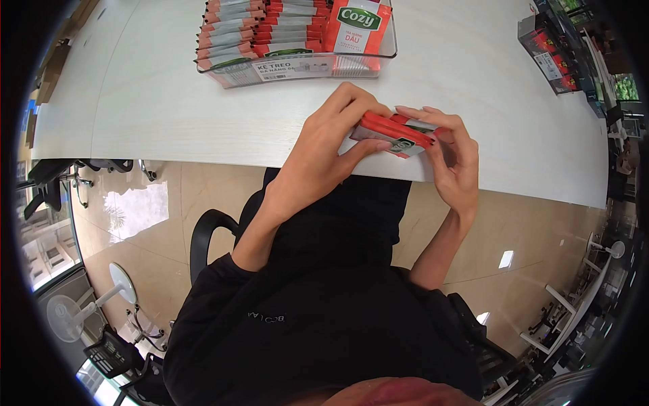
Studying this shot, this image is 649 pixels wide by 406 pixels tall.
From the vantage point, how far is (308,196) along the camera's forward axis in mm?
207

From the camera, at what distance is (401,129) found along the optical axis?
0.615ft

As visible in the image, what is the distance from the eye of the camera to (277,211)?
21.7 centimetres

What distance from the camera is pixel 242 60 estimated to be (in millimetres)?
161

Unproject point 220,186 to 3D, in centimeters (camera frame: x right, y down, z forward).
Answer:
(-59.1, -1.1, 95.8)

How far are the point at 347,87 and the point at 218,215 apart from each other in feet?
1.50

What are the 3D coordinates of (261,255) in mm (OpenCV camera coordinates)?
(-112, 102, 290)

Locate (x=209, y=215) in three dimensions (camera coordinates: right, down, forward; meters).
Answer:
(-0.318, 0.069, 0.456)

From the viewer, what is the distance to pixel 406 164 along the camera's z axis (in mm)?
255

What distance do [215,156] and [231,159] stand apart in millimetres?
23

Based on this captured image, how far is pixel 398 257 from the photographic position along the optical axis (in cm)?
109.9

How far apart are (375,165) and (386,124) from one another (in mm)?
71

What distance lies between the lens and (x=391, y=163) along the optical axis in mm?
252

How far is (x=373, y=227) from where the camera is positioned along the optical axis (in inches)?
18.91

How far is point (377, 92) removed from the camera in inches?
9.42
